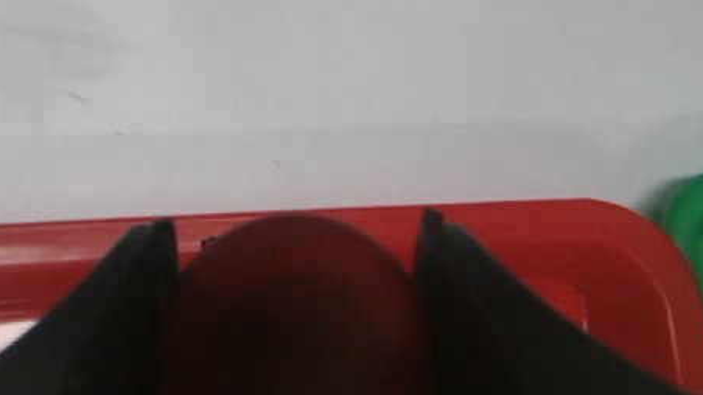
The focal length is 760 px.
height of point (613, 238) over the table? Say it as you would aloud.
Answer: three centimetres
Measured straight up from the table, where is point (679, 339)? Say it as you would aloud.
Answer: three centimetres
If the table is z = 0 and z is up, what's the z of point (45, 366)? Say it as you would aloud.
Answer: seventeen centimetres
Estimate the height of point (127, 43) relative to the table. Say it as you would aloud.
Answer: zero centimetres
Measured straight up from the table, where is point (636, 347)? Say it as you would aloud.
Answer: two centimetres
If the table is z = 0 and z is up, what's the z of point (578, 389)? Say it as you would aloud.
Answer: eighteen centimetres
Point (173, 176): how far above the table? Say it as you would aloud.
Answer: zero centimetres
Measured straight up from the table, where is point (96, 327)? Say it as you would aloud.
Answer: sixteen centimetres
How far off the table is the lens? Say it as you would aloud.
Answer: twenty-six centimetres
